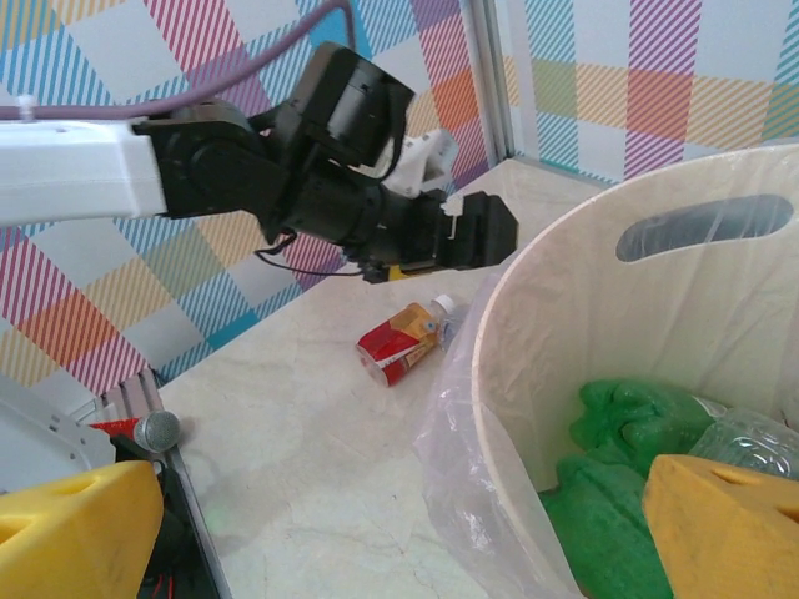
Which half of a mirrored copy of this photo contains the part of the bin at pixel column 664, row 281, right or left? Answer: left
Hit the green bottle at pixel column 637, row 421 sideways toward the farthest side edge of the frame. Which way is that, right or left? Answer: left
